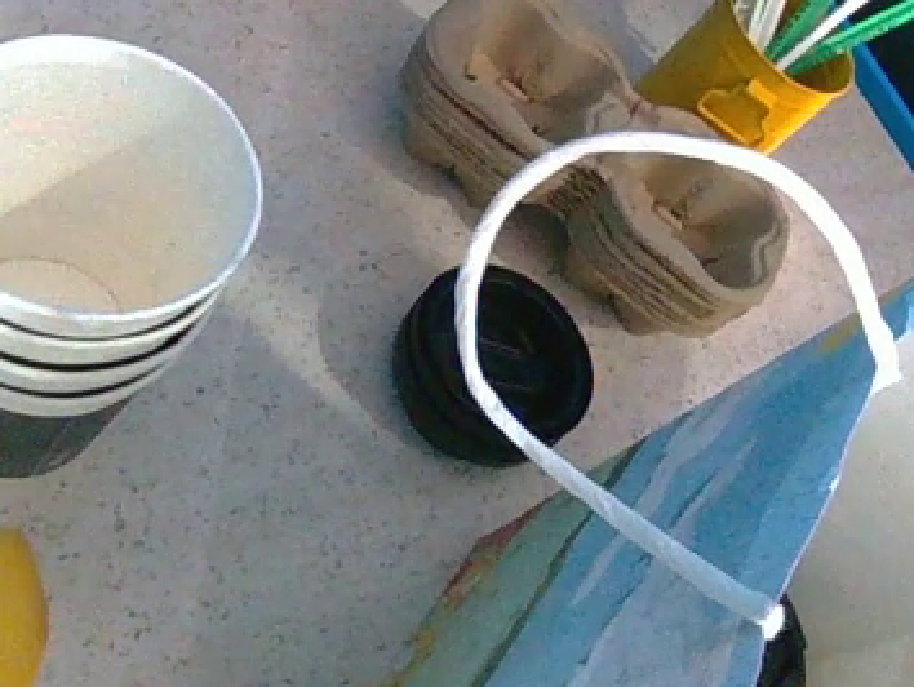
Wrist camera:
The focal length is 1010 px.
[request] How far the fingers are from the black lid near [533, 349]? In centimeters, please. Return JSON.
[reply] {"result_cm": 38.4}
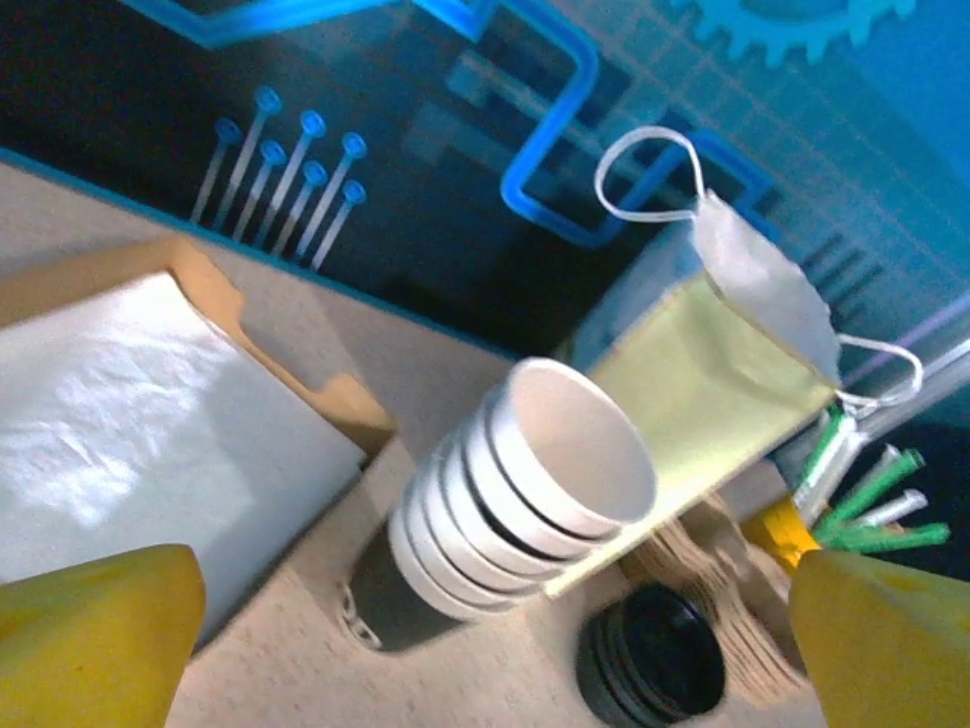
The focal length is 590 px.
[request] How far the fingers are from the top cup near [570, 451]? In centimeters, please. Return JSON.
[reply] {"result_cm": 22.6}
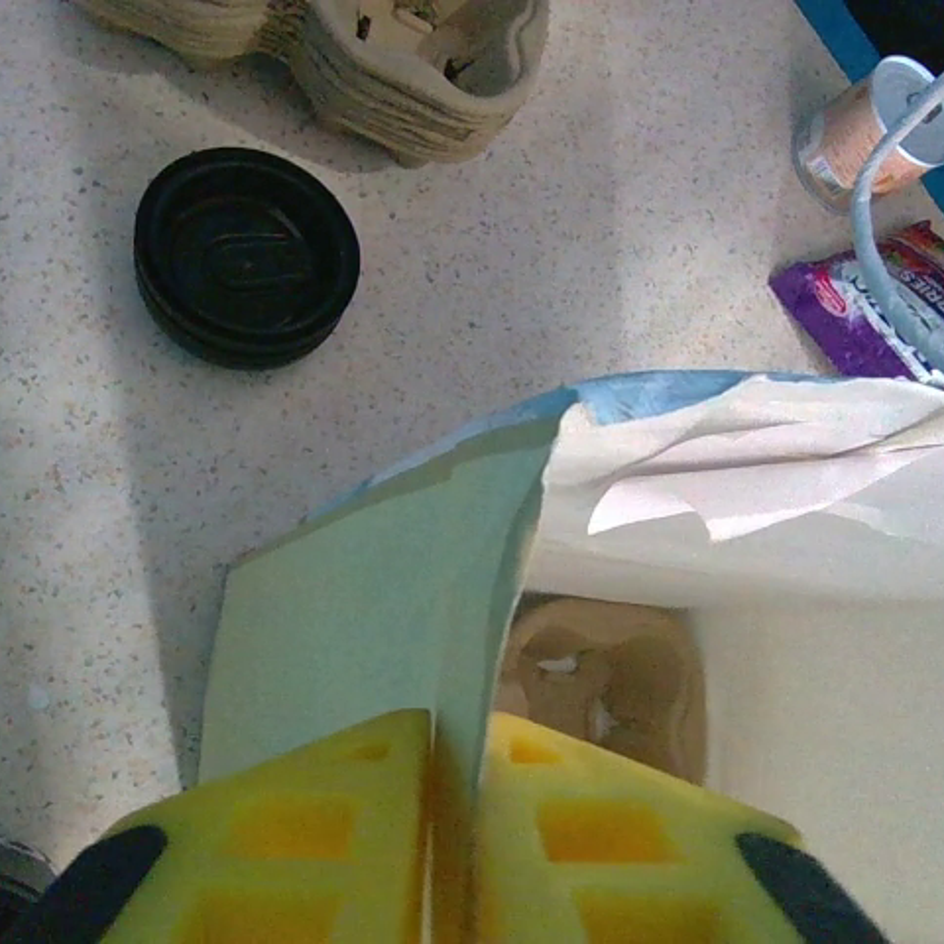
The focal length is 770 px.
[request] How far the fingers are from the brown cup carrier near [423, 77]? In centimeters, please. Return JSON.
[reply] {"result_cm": 29.3}
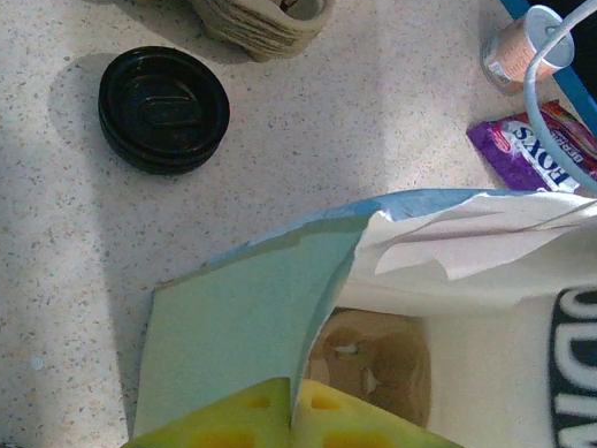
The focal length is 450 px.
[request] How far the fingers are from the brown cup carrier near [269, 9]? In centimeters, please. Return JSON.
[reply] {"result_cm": 30.0}
